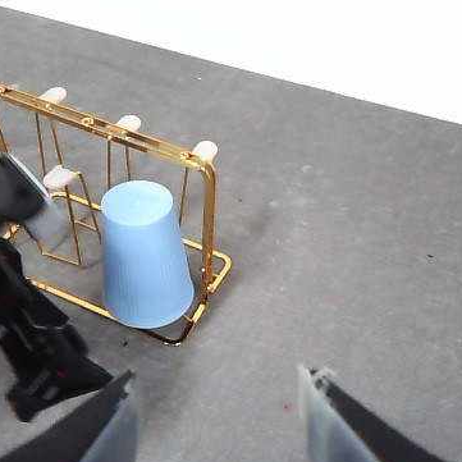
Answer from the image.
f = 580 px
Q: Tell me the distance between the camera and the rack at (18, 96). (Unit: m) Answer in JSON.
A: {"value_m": 0.509}
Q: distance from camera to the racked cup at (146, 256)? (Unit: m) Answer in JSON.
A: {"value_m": 0.445}
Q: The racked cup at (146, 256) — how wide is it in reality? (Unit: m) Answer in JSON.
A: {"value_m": 0.068}
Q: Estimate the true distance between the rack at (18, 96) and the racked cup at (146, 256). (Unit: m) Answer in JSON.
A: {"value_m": 0.197}
